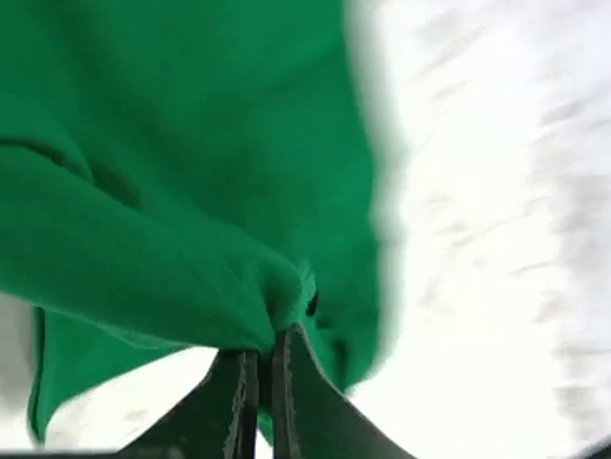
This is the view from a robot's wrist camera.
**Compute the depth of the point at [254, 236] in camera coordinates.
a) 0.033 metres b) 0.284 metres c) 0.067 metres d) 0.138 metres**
b

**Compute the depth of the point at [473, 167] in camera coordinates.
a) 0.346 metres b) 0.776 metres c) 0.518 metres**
a

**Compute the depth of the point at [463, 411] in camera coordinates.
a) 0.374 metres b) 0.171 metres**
a

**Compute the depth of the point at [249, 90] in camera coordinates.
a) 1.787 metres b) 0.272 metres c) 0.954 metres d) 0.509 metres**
b

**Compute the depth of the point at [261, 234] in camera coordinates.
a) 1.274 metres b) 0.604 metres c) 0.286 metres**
c

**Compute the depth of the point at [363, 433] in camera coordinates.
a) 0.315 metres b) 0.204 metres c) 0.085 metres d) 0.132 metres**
c

